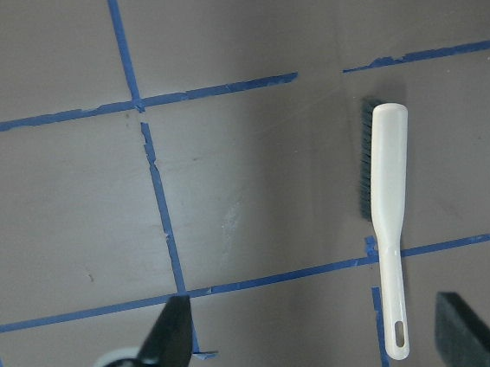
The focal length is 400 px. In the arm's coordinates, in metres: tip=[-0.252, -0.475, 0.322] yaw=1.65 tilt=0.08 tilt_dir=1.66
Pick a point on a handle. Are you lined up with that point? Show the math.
Handle: pixel (396, 344)
Spot straight below the gripper: (269, 179)
Gap right in the picture ≈ 0.130 m
Gap up in the picture ≈ -0.173 m
Picture right, in the arm's axes = (cos(yaw), sin(yaw)) = (cos(1.65), sin(1.65)) = (-0.079, 0.997)
Picture up, in the arm's axes = (-sin(yaw), cos(yaw)) = (-0.997, -0.079)
Move = gap right × picture right + gap up × picture up = 0.130 × (-0.079, 0.997) + (-0.173) × (-0.997, -0.079) = (0.162, 0.143) m
New position = tip + move = (-0.252, -0.475) + (0.162, 0.143) = (-0.090, -0.332) m
Length of the move = √(0.162² + 0.143²) = 0.216 m
Lined up (within 0.02 m)? 0.216 ≥ 0.02, so no
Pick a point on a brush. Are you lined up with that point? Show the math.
Brush: pixel (383, 119)
Spot straight below the gripper: (269, 179)
Gap right in the picture ≈ 0.121 m
Gap up in the picture ≈ 0.069 m
Picture right, in the arm's axes = (cos(yaw), sin(yaw)) = (cos(1.65), sin(1.65)) = (-0.079, 0.997)
Picture up, in the arm's axes = (-sin(yaw), cos(yaw)) = (-0.997, -0.079)
Move = gap right × picture right + gap up × picture up = 0.121 × (-0.079, 0.997) + 0.069 × (-0.997, -0.079) = (-0.078, 0.115) m
New position = tip + move = (-0.252, -0.475) + (-0.078, 0.115) = (-0.330, -0.360) m
Length of the move = √((-0.078)² + 0.115²) = 0.139 m
Lined up (within 0.02 m)? 0.139 ≥ 0.02, so no
